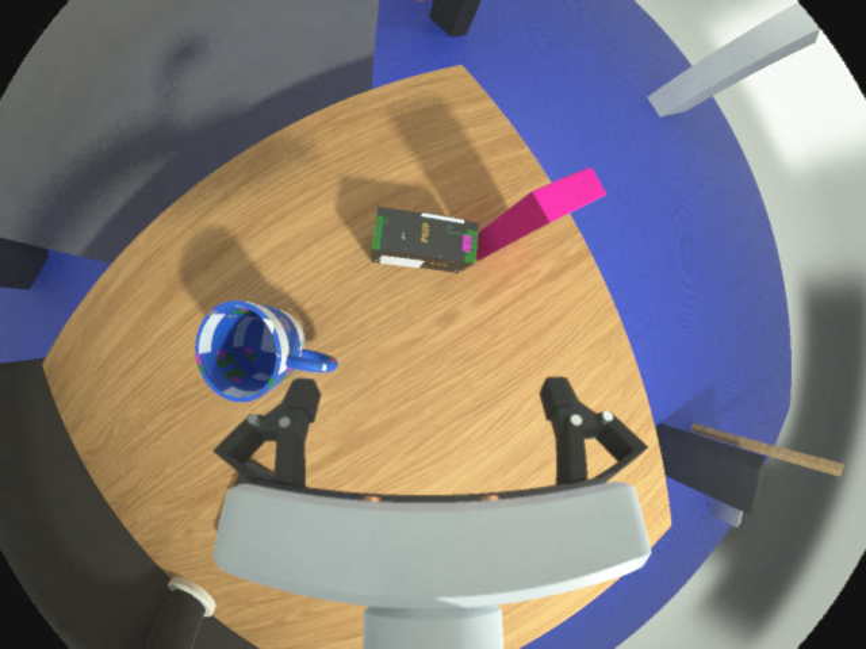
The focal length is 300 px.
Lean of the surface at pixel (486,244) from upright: 0 degrees
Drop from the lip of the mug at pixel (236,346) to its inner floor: 9 cm
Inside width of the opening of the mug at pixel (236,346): 7 cm
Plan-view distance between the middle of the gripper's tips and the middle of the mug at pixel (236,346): 13 cm
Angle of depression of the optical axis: 78 degrees
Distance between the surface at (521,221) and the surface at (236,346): 29 cm
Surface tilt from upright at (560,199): 90 degrees
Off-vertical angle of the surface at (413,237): 90 degrees
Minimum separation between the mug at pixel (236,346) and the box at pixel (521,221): 18 cm
